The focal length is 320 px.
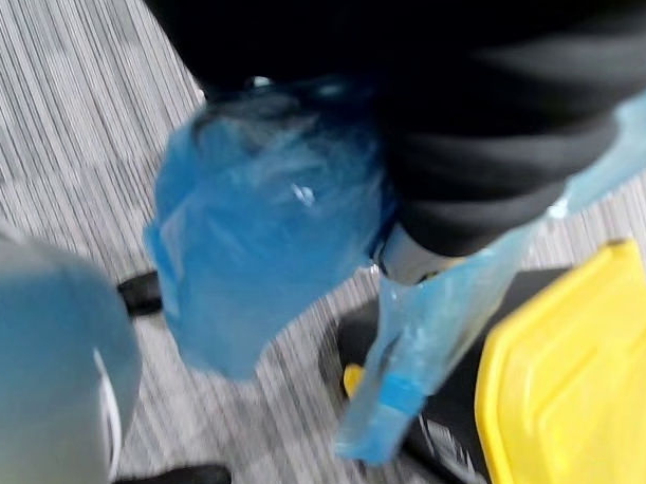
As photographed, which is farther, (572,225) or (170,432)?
(572,225)

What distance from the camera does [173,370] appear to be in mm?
532

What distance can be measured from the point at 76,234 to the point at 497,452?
607 millimetres

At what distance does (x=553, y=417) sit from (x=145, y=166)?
2.051ft

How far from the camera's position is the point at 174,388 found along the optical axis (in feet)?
1.738

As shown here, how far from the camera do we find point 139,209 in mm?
531

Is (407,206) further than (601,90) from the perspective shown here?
Yes

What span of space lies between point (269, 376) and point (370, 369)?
1.614 feet

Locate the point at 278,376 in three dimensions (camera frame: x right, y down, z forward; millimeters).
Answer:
(-84, 254, 598)

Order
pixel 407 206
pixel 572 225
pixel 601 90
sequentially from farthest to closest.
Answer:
pixel 572 225
pixel 407 206
pixel 601 90

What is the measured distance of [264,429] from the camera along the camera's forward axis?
580 millimetres

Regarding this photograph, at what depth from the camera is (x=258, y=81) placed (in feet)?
0.248

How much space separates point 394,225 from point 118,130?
1.932 ft

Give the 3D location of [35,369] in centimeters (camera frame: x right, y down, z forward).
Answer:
(-11.9, 5.3, 13.4)

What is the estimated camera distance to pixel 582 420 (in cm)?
28.4

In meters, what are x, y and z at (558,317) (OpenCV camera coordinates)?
(0.232, 0.074, 0.304)

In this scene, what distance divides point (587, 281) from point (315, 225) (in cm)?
39.9

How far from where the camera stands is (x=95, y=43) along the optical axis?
0.530 m

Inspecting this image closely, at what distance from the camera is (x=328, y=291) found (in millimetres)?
102

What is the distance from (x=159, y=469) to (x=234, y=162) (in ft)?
2.034

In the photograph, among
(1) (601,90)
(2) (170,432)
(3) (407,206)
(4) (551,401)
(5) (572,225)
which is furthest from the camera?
(5) (572,225)

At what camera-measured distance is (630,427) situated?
1.063 feet

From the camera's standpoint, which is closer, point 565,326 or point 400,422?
point 400,422
